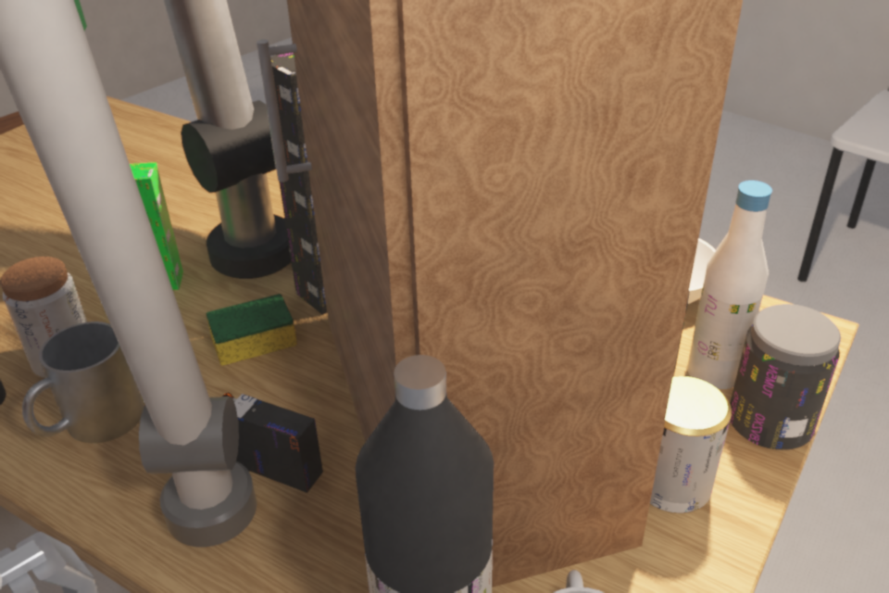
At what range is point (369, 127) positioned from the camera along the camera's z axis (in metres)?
0.503

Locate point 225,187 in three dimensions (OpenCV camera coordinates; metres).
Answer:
(-0.266, -0.132, 1.047)

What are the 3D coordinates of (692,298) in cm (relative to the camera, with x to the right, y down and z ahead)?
(29.0, 0.3, 101.0)

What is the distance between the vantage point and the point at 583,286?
57.1cm

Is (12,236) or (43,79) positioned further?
(12,236)

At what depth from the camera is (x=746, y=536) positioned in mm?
778

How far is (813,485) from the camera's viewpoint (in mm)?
1917

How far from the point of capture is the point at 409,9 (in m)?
0.430

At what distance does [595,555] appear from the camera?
2.490ft

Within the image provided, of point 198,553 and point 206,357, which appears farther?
point 206,357

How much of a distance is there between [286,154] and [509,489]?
0.470 metres

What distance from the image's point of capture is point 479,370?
1.927 ft

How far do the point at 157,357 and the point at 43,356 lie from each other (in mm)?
287

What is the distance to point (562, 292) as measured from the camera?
56.9 cm

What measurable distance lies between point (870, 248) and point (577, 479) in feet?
7.643

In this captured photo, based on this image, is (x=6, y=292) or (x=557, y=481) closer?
(x=557, y=481)

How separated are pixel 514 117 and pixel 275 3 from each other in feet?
12.887
